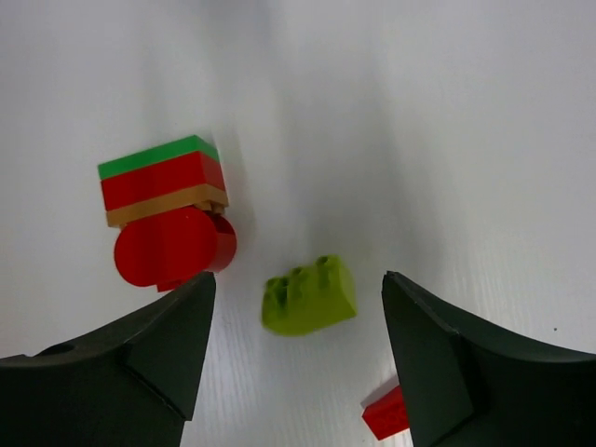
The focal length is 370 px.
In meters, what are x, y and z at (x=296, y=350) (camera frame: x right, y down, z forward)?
(-0.005, 0.073, 0.217)

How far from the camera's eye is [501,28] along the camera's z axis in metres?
0.211

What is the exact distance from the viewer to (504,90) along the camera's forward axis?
0.208m

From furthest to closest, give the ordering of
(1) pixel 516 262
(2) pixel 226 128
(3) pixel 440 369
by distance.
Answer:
(2) pixel 226 128, (1) pixel 516 262, (3) pixel 440 369

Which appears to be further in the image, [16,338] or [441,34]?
[16,338]

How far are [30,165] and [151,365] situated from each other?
0.792 feet

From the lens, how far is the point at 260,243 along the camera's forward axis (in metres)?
0.225

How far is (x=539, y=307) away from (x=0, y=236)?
1.141 ft

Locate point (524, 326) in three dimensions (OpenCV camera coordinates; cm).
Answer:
(12.0, 5.4, 19.8)

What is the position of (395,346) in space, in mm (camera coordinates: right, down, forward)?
(33, 43, 133)

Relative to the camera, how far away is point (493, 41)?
0.211 metres

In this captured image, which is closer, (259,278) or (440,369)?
(440,369)

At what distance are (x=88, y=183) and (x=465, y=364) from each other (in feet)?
0.834

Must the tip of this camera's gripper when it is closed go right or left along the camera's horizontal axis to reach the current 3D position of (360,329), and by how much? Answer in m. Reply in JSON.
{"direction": "right", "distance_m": 0.035}

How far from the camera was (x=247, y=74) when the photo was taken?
9.18 inches

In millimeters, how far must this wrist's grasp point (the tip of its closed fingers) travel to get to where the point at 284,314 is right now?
55

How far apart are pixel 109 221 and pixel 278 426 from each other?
15.6cm

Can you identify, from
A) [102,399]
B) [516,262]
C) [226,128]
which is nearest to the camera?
[102,399]

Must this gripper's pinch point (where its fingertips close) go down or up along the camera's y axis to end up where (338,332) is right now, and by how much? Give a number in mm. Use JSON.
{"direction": "down", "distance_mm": 40}

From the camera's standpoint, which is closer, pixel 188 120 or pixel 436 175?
pixel 436 175

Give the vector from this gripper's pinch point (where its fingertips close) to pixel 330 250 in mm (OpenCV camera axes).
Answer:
(18, -8, 69)

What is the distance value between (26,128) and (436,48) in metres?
0.281

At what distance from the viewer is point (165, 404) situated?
96 mm

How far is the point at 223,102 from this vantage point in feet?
0.770

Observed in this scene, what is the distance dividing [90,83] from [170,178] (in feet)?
0.370

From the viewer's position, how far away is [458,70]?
0.698 ft

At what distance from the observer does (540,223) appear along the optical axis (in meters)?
0.200
